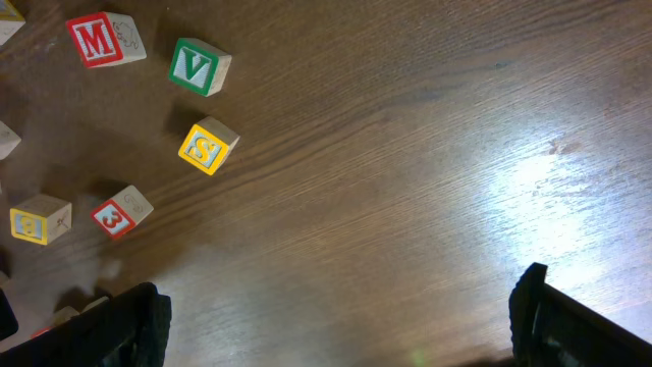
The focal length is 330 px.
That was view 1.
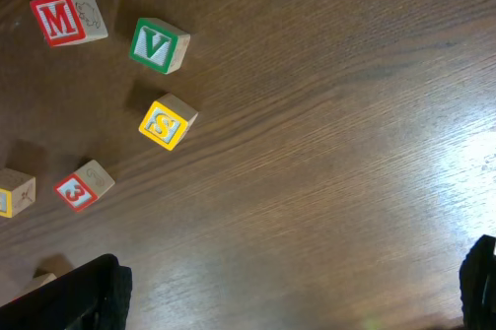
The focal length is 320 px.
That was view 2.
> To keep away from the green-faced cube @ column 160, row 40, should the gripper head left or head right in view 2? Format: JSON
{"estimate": "right"}
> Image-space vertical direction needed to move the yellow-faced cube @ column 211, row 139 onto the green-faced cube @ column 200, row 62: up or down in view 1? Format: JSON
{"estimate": "up"}
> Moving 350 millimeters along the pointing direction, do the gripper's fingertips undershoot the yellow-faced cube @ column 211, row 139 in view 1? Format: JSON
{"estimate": false}
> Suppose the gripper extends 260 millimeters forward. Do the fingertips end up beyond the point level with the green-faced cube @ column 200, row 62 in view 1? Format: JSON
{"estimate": true}
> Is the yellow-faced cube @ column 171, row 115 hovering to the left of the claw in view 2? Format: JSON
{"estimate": true}
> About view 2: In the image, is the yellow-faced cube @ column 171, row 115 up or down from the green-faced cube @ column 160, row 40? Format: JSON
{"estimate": "down"}
